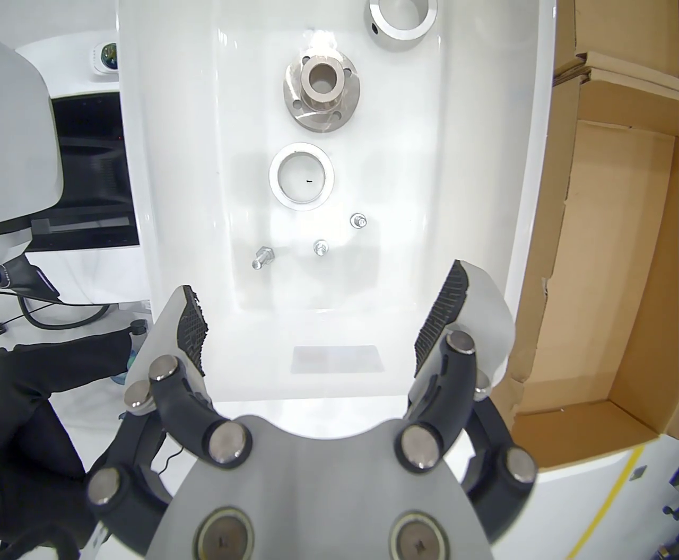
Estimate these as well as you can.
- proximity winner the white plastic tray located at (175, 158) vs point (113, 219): The white plastic tray located at (175, 158).
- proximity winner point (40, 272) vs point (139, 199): Point (139, 199).
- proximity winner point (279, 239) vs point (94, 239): Point (279, 239).
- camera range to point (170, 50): 6.8 inches.
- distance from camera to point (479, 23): 6.9 inches.
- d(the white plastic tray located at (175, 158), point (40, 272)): 24.9 inches.
